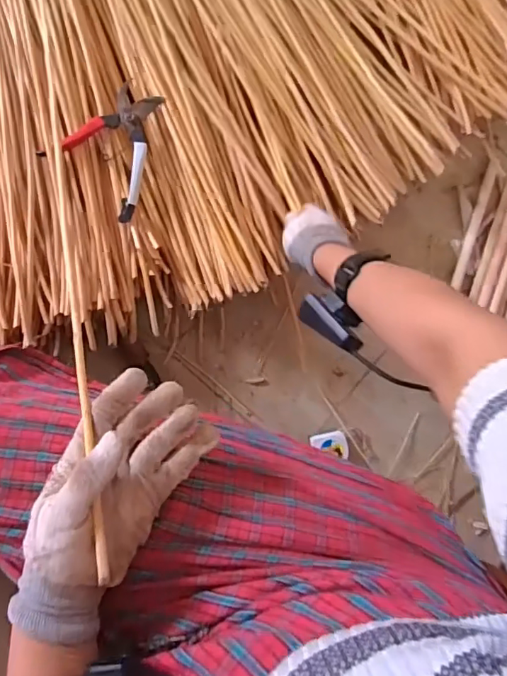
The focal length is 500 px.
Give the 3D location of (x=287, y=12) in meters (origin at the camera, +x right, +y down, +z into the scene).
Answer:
(0.049, -0.482, 0.692)

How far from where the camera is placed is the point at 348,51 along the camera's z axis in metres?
0.72

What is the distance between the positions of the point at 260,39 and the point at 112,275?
41.0 centimetres

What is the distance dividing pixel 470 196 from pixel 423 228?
0.292ft

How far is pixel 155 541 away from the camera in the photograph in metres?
0.41

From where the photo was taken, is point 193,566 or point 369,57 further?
point 369,57

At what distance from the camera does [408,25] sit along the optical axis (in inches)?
29.21

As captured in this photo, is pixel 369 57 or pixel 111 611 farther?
pixel 369 57

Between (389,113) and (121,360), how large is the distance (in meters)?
0.55

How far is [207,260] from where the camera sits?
68.6cm

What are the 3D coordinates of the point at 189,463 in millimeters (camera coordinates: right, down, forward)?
(-52, 95, 403)

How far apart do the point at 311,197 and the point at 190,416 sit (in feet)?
1.47

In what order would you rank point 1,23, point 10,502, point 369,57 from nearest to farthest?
point 10,502 < point 1,23 < point 369,57

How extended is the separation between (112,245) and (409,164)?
459mm

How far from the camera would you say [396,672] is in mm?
235

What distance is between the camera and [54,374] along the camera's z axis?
0.51 metres

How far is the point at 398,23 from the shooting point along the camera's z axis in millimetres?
739

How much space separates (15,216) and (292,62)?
1.504ft

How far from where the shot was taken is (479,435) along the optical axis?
304 millimetres

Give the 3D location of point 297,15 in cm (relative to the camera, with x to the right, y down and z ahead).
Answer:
(6.5, -47.8, 69.6)

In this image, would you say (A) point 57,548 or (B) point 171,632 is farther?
(B) point 171,632

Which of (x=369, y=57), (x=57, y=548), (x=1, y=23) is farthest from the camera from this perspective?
(x=369, y=57)

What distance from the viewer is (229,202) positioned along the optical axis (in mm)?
687
